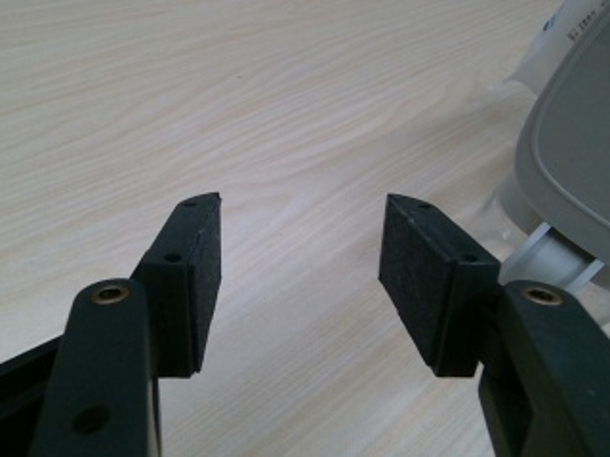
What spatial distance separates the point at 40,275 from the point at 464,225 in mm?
249

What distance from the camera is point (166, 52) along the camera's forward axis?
339mm

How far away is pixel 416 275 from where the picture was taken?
0.096 meters

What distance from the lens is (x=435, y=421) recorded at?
0.636 ft

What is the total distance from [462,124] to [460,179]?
6.6 centimetres

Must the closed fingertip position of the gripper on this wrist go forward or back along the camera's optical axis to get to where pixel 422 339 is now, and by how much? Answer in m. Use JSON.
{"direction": "back", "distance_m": 0.018}

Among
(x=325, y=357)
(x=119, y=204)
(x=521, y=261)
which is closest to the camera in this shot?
(x=521, y=261)

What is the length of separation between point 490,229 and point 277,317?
0.506 feet

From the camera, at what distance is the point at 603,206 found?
0.437 ft

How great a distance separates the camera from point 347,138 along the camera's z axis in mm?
307

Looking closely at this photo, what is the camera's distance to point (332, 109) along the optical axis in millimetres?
325

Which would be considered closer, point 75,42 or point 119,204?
point 119,204

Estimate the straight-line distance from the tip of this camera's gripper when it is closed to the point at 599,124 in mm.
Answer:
88

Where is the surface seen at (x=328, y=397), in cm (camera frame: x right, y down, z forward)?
(1.1, 7.8, 19.2)

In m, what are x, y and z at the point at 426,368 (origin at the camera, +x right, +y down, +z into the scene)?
(0.059, 0.069, 0.209)

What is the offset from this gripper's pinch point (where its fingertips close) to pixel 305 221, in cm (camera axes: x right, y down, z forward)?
(-0.2, -0.6, 14.1)

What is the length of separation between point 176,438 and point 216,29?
340 mm

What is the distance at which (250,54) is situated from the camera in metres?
0.355

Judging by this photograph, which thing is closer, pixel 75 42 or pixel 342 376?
pixel 342 376

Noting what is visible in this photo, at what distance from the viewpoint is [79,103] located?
0.933ft

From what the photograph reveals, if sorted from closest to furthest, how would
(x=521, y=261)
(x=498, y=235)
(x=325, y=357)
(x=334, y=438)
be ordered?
(x=521, y=261)
(x=334, y=438)
(x=325, y=357)
(x=498, y=235)

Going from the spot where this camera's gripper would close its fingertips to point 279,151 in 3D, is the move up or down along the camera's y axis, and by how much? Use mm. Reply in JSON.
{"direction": "up", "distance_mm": 56}

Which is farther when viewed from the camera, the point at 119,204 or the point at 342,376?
the point at 119,204

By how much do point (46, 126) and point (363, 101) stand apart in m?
0.234

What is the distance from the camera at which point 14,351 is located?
0.179 metres

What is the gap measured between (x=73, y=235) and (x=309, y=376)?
0.486ft

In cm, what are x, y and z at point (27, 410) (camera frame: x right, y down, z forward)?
(-4.3, 2.8, 6.1)
